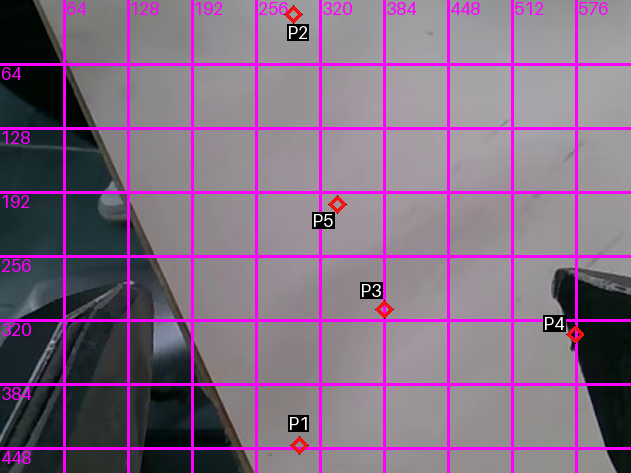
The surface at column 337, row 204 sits 212 mm from the camera.
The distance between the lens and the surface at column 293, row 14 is 260 mm.
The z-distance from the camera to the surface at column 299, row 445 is 176 mm.
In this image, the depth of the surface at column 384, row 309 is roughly 189 mm.
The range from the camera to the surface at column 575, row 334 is 97 mm.
